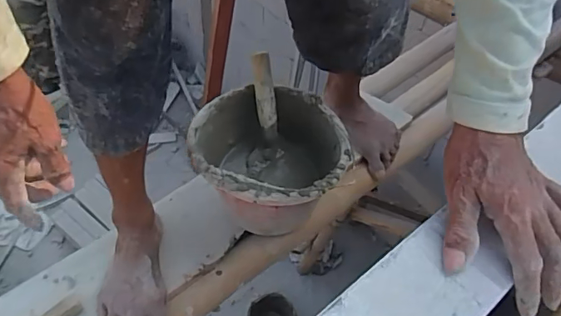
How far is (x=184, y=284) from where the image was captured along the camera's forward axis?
73.7 cm

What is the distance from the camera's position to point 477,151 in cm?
34.3

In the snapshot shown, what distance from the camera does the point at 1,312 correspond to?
0.724 metres

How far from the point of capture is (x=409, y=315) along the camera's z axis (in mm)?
326

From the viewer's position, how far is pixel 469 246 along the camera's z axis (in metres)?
0.343

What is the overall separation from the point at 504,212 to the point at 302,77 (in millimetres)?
2048

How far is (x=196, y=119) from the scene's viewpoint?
0.746 metres

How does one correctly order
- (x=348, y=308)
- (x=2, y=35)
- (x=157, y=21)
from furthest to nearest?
(x=157, y=21), (x=2, y=35), (x=348, y=308)

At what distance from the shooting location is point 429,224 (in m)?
0.373

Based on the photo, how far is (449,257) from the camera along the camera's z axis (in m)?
0.347

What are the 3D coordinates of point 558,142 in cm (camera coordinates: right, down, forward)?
(26.9, -1.5, 44.8)

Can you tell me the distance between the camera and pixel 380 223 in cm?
230.2

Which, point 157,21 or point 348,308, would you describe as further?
point 157,21

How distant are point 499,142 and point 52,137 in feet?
1.236

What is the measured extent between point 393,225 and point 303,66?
89.8cm

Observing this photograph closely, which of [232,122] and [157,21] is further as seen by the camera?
[232,122]

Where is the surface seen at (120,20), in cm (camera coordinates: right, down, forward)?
(-15.3, -13.1, 44.9)

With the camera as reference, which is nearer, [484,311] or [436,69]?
[484,311]

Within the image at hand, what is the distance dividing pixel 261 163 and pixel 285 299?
1.924 metres

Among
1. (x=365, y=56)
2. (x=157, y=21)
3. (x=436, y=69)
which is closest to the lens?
(x=157, y=21)

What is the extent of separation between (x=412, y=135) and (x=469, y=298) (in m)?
0.701

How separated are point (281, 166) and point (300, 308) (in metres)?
1.862

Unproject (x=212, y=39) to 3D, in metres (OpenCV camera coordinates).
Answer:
(-0.360, -0.628, 2.490)
